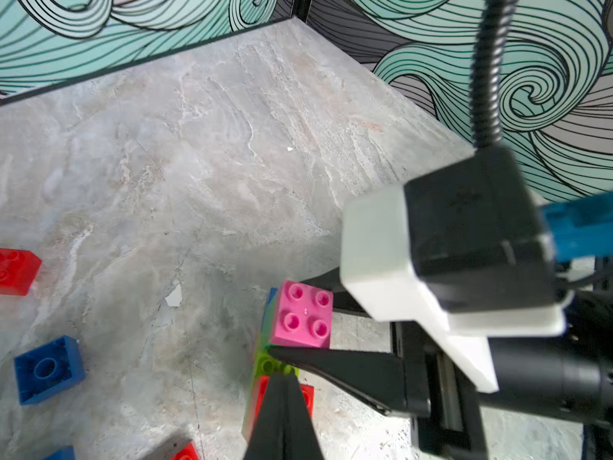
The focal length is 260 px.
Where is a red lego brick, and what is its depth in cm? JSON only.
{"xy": [5, 272], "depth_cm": 20.8}
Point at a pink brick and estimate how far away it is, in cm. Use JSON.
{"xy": [304, 310], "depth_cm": 15.1}
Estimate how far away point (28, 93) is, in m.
0.336
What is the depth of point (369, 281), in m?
0.070
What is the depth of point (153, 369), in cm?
21.8
